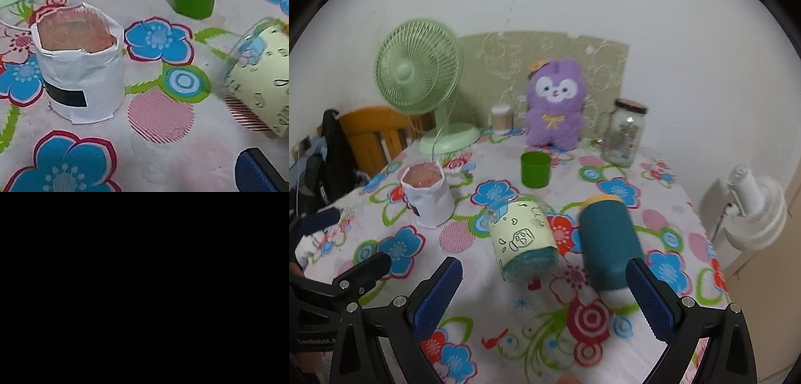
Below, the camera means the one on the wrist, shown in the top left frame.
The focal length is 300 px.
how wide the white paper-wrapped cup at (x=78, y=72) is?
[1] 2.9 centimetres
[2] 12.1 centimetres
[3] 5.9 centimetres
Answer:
[3] 5.9 centimetres
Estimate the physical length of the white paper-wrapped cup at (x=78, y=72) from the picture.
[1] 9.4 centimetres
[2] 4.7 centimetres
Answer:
[1] 9.4 centimetres
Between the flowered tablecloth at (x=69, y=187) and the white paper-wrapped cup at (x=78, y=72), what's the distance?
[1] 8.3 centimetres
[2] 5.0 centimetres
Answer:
[1] 8.3 centimetres
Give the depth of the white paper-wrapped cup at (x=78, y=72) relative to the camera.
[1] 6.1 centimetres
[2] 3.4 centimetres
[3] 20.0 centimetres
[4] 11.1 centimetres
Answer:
[3] 20.0 centimetres
